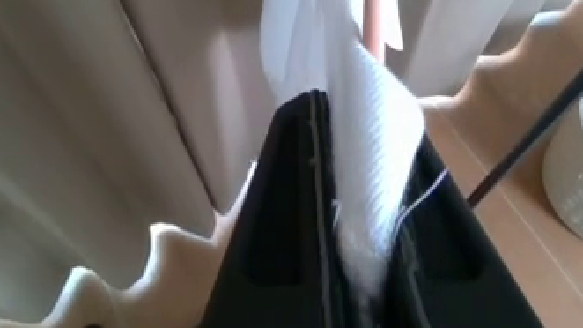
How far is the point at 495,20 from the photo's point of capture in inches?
42.92

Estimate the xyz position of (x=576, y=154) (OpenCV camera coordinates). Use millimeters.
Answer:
(524, -19, 1050)

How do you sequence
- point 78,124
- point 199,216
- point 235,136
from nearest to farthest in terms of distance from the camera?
point 78,124, point 235,136, point 199,216

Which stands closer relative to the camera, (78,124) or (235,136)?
(78,124)

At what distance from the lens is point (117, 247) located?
3.451ft

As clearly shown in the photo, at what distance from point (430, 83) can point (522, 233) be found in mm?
379

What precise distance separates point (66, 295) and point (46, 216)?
0.468 metres

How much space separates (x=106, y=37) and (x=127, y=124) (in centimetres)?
18.1

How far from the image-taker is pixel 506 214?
49.39 inches

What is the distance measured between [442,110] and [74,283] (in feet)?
2.954

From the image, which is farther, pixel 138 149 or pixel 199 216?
pixel 199 216

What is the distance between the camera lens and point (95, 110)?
680mm

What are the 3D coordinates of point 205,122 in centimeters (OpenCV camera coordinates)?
(-12.0, -5.9, 80.1)

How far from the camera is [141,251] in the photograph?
1.165 m

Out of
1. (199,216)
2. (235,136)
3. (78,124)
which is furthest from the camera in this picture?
(199,216)

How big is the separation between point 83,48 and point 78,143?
0.213m

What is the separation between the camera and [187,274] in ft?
4.011

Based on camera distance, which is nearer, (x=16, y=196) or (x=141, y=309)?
(x=16, y=196)

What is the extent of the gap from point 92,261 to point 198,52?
0.519 m

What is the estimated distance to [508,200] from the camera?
1.267 m

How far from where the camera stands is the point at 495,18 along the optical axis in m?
1.083

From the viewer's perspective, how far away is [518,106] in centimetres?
135.1

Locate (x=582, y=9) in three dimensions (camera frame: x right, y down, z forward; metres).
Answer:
(0.749, -0.398, 1.452)
